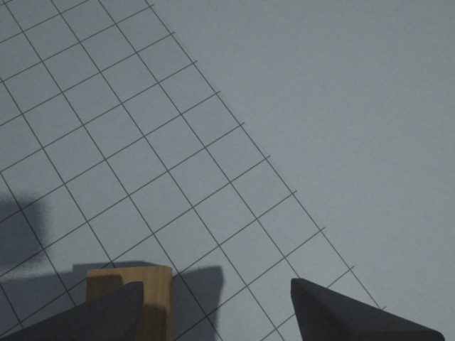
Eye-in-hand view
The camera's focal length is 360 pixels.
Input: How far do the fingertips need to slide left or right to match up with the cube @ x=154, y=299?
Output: left 2.8 cm
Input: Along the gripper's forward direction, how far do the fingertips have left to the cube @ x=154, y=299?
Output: 2.2 cm
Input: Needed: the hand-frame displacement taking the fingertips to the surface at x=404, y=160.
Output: right 11.9 cm, up 3.7 cm and forward 9.3 cm
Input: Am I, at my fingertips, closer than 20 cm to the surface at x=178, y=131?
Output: yes
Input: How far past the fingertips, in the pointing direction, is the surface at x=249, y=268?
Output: 6.1 cm
